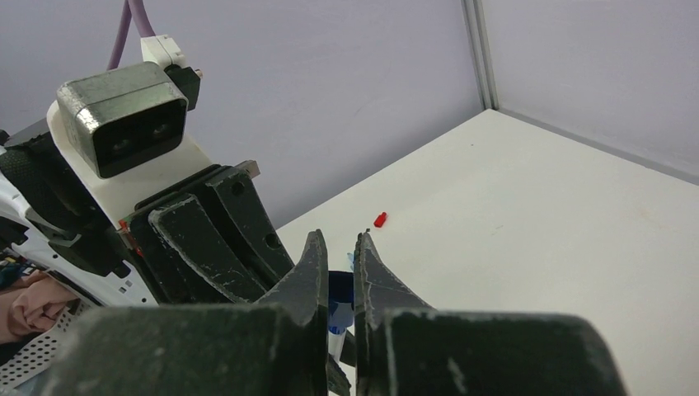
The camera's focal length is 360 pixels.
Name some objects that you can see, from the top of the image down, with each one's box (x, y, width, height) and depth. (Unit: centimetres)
- pink cloth: [0, 271, 77, 73]; 67.7 cm
- white perforated basket: [0, 302, 89, 86]; 71.3 cm

